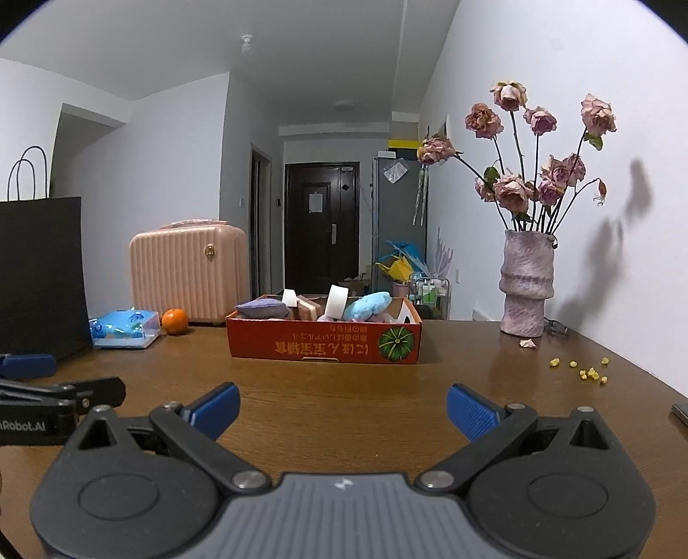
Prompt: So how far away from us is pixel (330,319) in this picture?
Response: The camera is 59.5 cm from pixel (330,319).

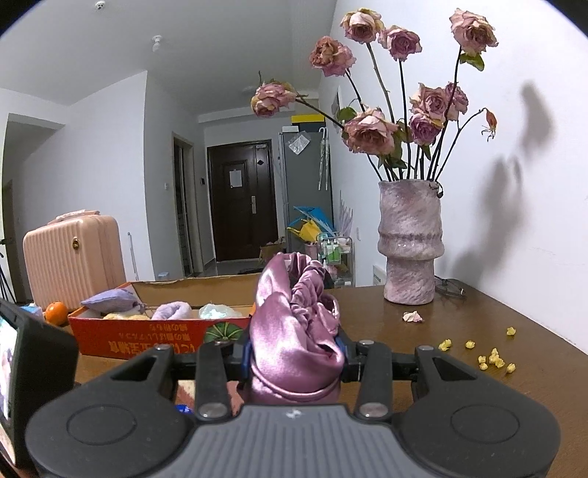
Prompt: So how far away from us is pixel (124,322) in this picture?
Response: The camera is 33.4 cm from pixel (124,322).

